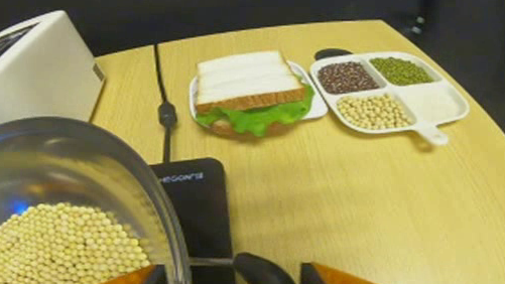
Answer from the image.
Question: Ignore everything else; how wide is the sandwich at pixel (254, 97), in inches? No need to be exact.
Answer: Just about 4 inches.

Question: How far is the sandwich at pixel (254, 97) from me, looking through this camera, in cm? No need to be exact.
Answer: Depth: 27 centimetres.

